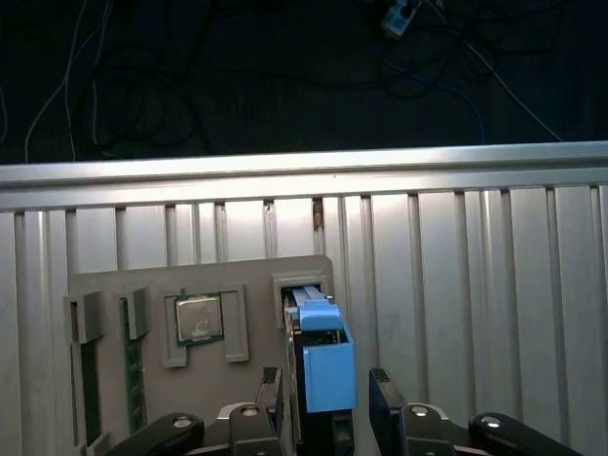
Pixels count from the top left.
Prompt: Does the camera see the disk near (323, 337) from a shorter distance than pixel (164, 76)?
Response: Yes

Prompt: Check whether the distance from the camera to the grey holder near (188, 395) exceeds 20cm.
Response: Yes

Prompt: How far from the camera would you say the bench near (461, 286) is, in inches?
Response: 13in

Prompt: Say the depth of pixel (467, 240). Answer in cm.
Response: 32cm

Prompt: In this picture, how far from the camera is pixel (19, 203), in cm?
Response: 31cm

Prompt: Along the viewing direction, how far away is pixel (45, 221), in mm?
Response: 308mm

